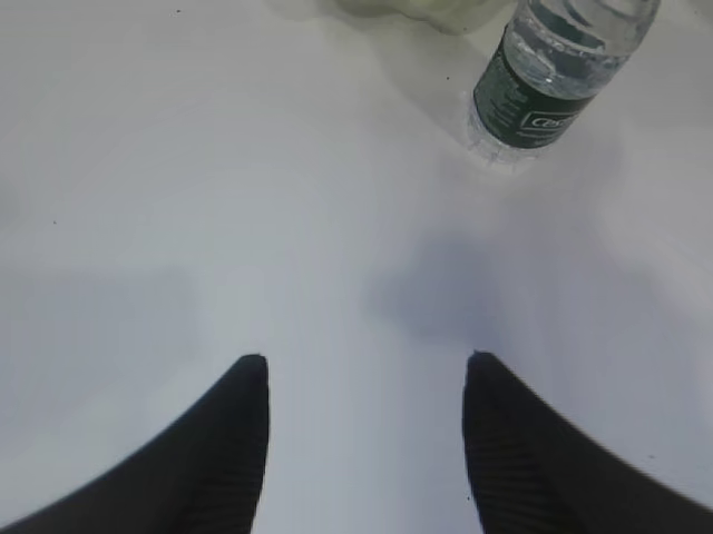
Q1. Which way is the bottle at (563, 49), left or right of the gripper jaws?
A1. right

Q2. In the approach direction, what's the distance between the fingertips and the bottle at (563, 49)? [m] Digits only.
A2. 0.171

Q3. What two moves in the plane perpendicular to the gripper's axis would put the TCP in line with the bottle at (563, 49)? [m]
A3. right by 0.092; up by 0.068

